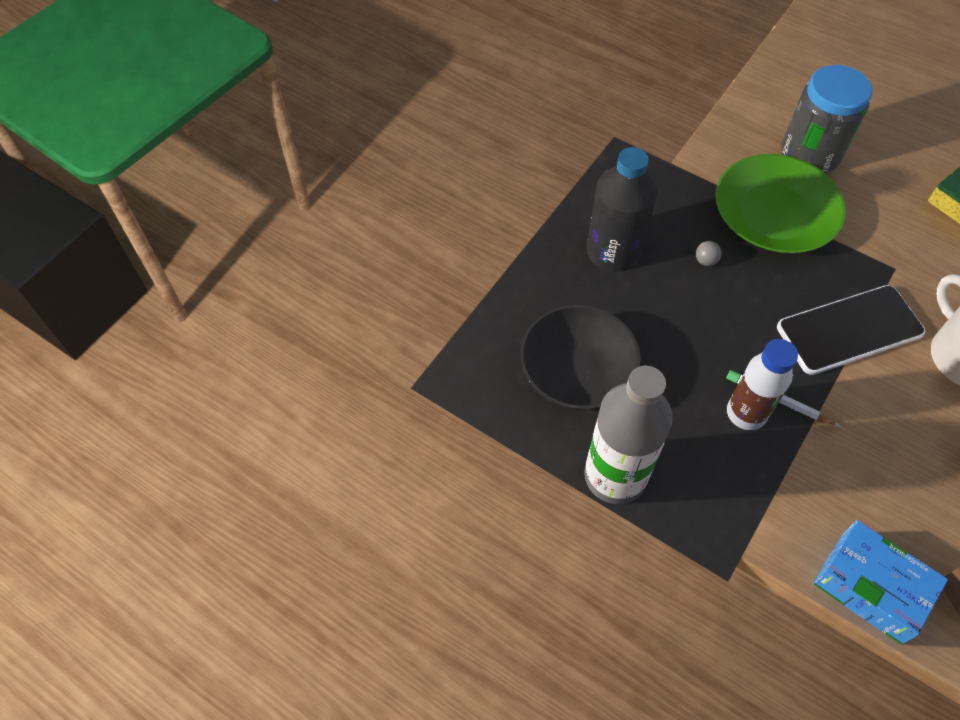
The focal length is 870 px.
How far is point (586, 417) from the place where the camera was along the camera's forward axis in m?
0.902

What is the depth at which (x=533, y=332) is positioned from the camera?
920 mm

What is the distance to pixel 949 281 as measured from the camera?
920 mm

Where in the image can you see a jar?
[827, 116]

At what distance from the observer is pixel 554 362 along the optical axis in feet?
3.051

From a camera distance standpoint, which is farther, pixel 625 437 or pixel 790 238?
pixel 790 238

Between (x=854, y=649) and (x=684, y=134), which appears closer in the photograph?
(x=854, y=649)

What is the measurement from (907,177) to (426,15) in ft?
5.230

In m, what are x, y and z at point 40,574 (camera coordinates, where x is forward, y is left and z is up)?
(1.577, 0.793, -0.387)

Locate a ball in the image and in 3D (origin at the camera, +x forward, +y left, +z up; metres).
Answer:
(708,253), at (0.976, -0.255, 0.119)

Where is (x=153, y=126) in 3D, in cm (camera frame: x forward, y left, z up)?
(150.2, 56.1, 40.2)

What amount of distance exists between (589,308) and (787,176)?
32.8cm

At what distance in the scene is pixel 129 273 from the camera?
1.806 metres

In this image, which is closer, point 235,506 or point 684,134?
point 235,506

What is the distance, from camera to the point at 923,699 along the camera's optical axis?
1465mm

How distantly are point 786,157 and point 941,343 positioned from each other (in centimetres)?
28.7

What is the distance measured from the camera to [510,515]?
1.630 m

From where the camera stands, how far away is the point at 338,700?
1.467 metres

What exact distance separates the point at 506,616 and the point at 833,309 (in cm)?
84.1
